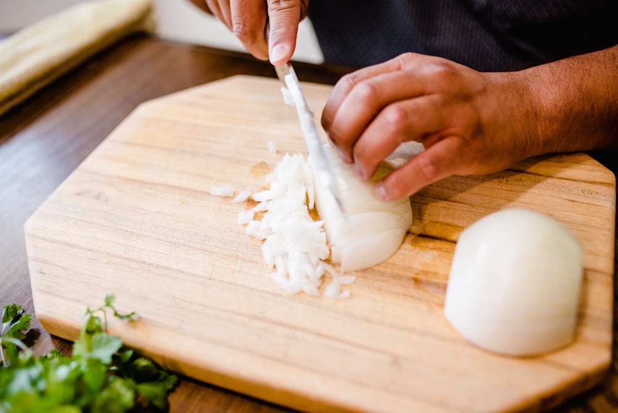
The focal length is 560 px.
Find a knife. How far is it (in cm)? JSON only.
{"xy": [309, 129], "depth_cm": 33.1}
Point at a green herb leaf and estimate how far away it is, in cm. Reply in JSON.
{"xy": [97, 347], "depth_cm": 28.1}
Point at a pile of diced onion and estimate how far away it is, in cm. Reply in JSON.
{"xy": [291, 230], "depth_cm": 32.9}
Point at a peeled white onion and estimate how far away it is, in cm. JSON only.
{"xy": [516, 284], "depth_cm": 27.3}
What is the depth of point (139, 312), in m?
0.314
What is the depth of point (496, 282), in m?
0.276
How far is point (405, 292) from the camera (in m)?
0.312
